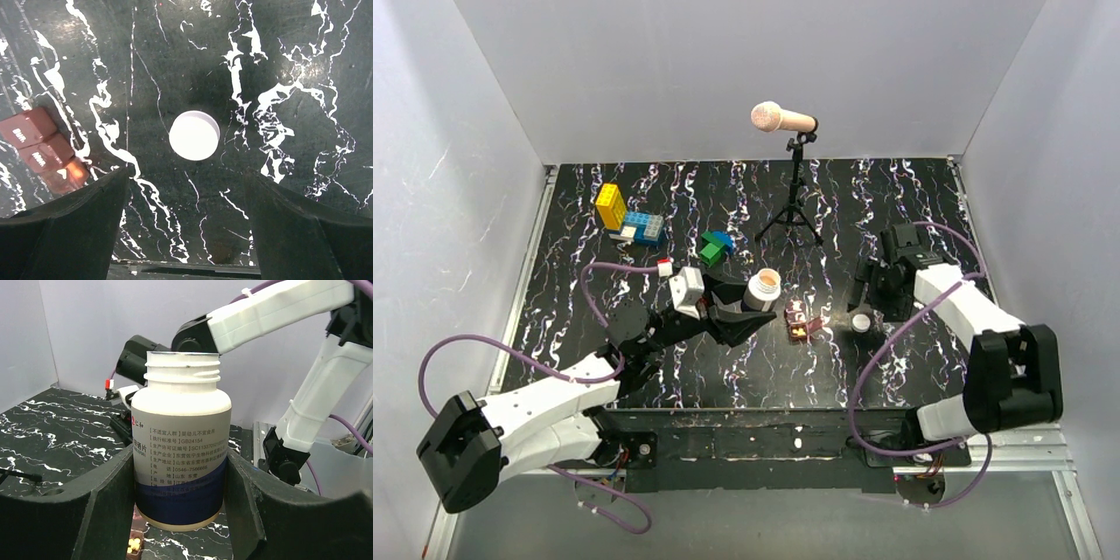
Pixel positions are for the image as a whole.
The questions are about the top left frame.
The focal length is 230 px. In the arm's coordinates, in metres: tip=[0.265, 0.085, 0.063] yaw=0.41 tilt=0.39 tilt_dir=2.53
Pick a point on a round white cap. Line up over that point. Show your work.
Round white cap: pixel (194, 135)
Spot straight below the gripper: (194, 144)
Gap right in the picture ≈ 0.000 m
Gap up in the picture ≈ 0.008 m
Picture right, in the arm's axes = (cos(yaw), sin(yaw)) = (cos(0.41), sin(0.41)) = (0.917, 0.399)
Picture up, in the arm's axes = (-sin(yaw), cos(yaw)) = (-0.399, 0.917)
Move = gap right × picture right + gap up × picture up = 0.000 × (0.917, 0.399) + 0.008 × (-0.399, 0.917) = (-0.003, 0.007) m
Target = tip + move = (0.265, 0.085) + (-0.003, 0.007) = (0.262, 0.092) m
Distance to move = √((-0.003)² + 0.007²) = 0.008 m
Lined up to begin with (within 0.02 m)? 0.008 < 0.02, so yes
